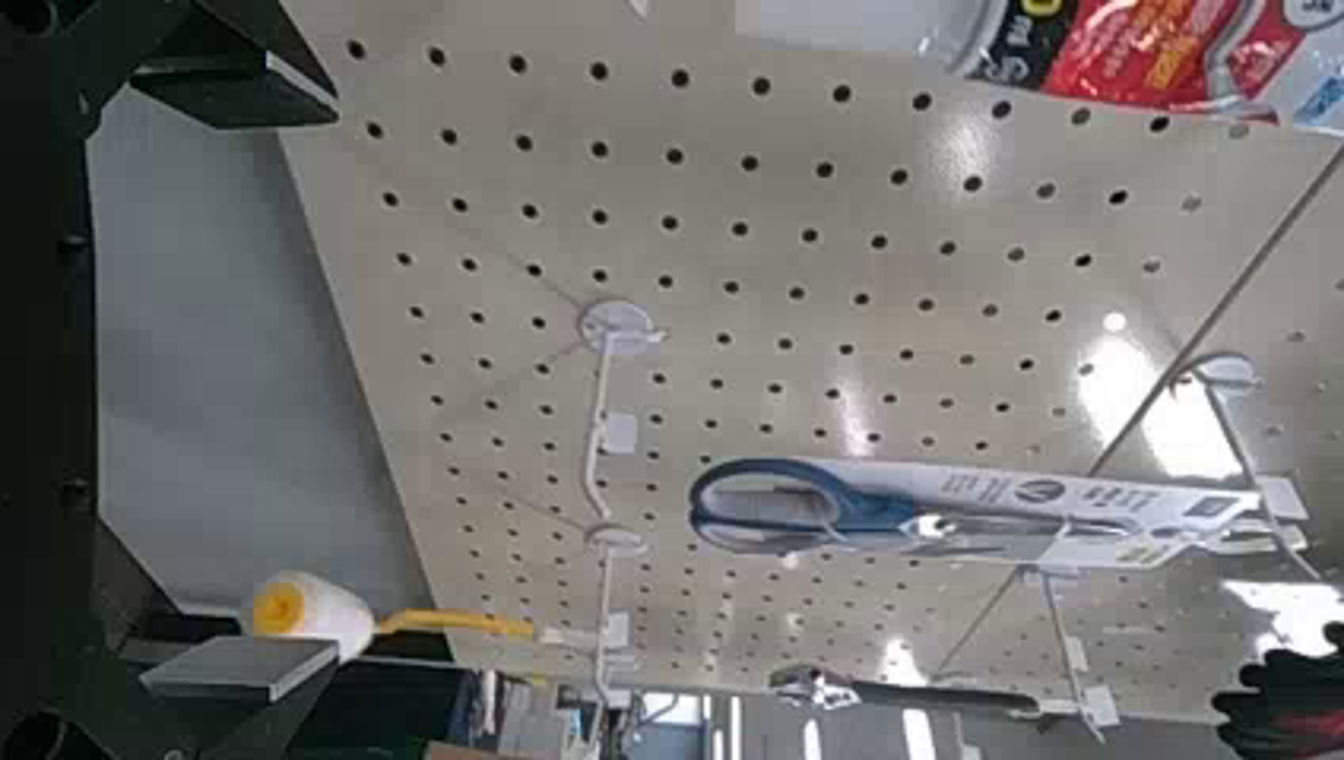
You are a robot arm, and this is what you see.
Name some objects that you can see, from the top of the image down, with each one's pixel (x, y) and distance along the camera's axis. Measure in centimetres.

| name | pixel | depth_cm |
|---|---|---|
| white metal pegboard hook | [619, 327] | 32.0 |
| white metal pegboard hook | [1228, 375] | 32.0 |
| white paint roller | [302, 606] | 35.3 |

